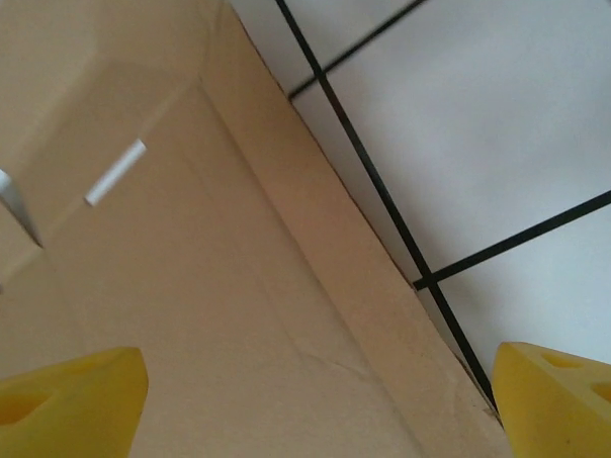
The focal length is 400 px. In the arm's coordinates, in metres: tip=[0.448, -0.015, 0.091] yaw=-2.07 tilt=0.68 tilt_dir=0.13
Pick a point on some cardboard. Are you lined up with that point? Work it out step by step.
Cardboard: at (230, 260)
Spot straight below the gripper: (399, 314)
Gap right in the image ≈ -0.083 m
Gap up in the image ≈ 0.022 m
Image right, in the arm's axes = (cos(yaw), sin(yaw)) = (cos(-2.07), sin(-2.07)) = (-0.479, -0.878)
Image up, in the arm's axes = (-sin(yaw), cos(yaw)) = (0.878, -0.479)
Move = gap right × image right + gap up × image up = -0.083 × (-0.479, -0.878) + 0.022 × (0.878, -0.479) = (0.059, 0.062) m
Target = tip + move = (0.448, -0.015) + (0.059, 0.062) = (0.507, 0.047) m
Distance to move = √(0.059² + 0.062²) = 0.086 m
Lined up (within 0.02 m)? 0.086 ≥ 0.02, so no
